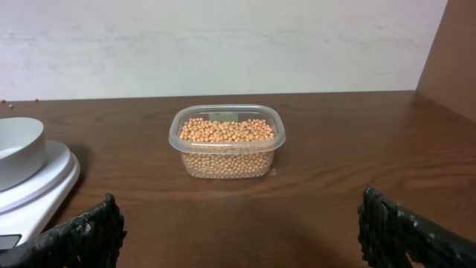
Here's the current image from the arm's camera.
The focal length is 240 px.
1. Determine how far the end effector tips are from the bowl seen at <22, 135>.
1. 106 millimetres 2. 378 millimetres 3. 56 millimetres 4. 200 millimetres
2
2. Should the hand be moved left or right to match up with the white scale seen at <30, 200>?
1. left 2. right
1
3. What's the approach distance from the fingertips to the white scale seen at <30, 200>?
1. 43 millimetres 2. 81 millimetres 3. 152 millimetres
3
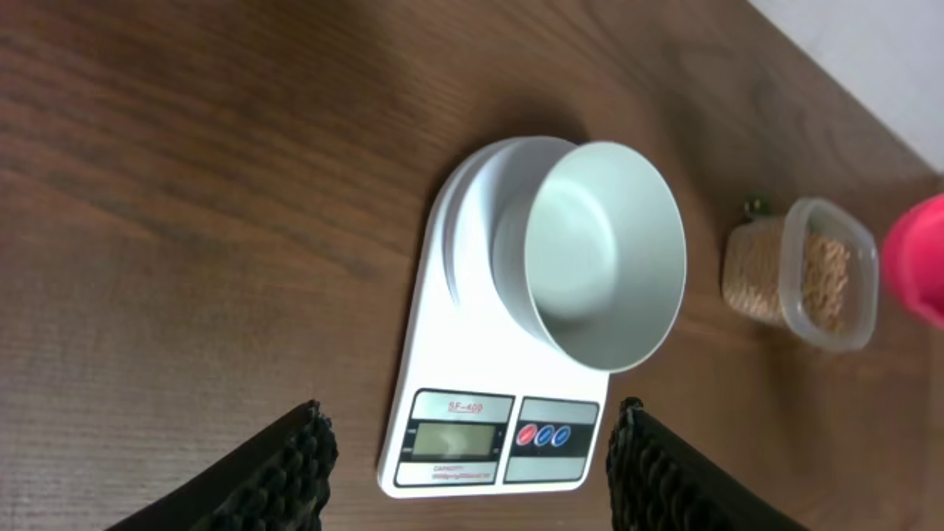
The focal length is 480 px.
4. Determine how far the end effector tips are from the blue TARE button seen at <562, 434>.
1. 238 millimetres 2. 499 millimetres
1
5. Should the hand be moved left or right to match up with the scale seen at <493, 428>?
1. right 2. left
1
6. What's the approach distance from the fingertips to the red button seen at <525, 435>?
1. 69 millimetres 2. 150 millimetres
2
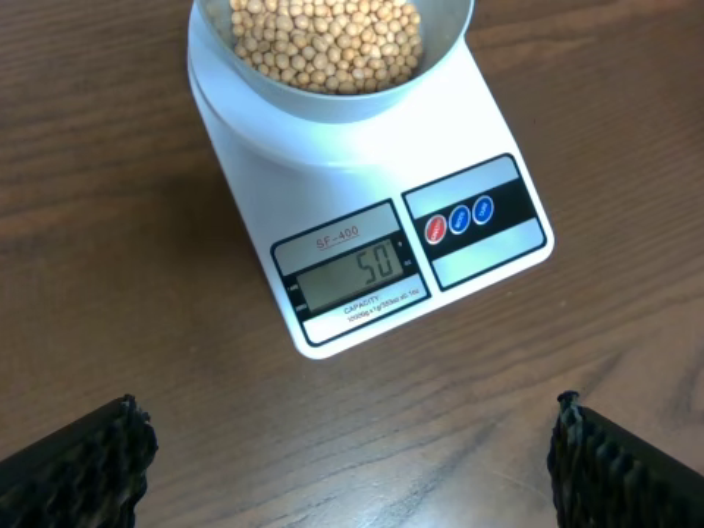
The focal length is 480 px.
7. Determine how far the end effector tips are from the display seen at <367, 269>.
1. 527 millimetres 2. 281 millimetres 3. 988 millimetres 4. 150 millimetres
4
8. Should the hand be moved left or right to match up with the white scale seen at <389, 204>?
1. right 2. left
1
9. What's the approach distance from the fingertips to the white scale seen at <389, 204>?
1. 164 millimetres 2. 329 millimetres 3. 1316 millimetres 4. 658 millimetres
1
